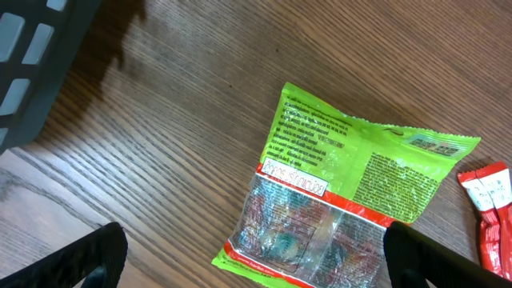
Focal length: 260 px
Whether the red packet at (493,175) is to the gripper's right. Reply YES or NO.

YES.

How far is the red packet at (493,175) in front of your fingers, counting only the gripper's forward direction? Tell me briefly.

10.1 centimeters ahead.

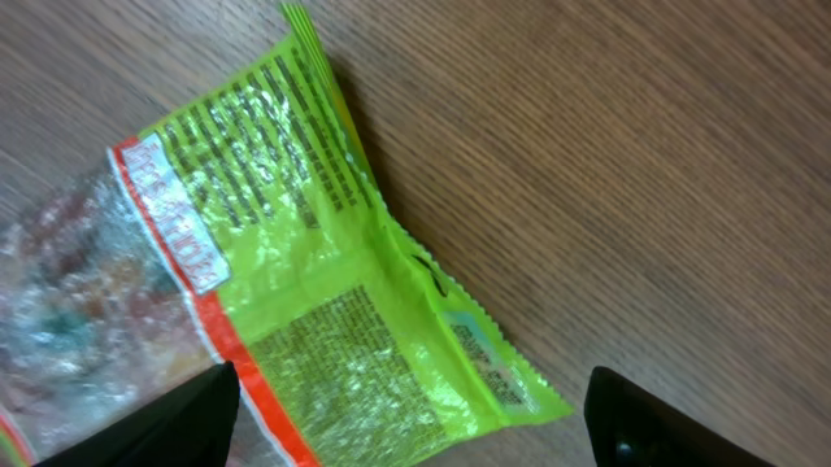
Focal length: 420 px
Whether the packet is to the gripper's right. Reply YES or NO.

NO.

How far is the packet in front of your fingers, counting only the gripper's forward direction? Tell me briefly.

3.8 centimeters ahead.

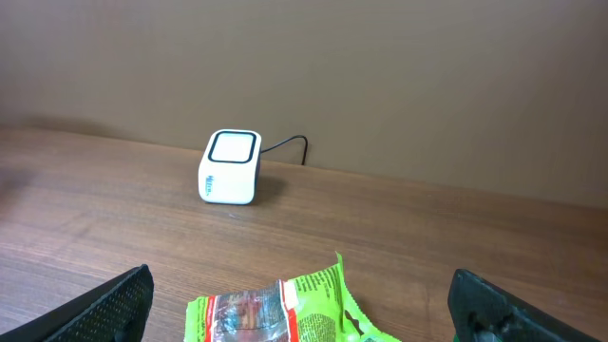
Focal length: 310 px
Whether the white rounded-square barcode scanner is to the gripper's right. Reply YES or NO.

NO.

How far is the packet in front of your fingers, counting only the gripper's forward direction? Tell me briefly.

11.9 centimeters ahead.

